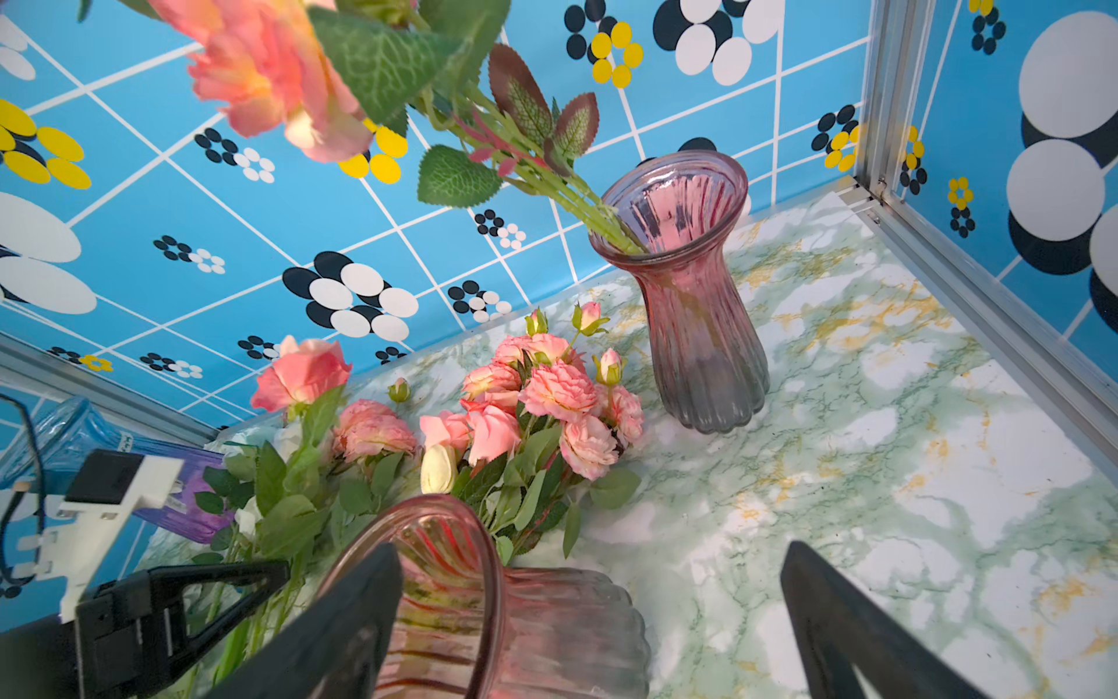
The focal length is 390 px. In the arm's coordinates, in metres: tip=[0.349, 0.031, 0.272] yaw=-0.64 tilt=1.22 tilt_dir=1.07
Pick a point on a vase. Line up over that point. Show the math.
Vase: at (677, 200)
Where the gripper would land: (713, 667)
Gap right in the picture ≈ 0.049 m (measured parallel to the ground, though from here the point appears left of the landing spot)
Gap up in the picture ≈ 0.219 m
Picture right, in the arm's axes = (cos(yaw), sin(yaw)) = (cos(-0.64), sin(-0.64)) = (0.802, -0.597)
Picture up, in the arm's axes = (-sin(yaw), cos(yaw)) = (0.597, 0.802)
Move = gap right · picture right + gap up · picture up = 0.049 · (0.802, -0.597) + 0.219 · (0.597, 0.802) = (0.170, 0.146) m
Target = tip + move = (0.349, 0.031) + (0.170, 0.146) = (0.519, 0.177) m
Length of the move = √(0.170² + 0.146²) = 0.224 m
Lined up before moving (within 0.02 m)? 0.224 ≥ 0.02, so no
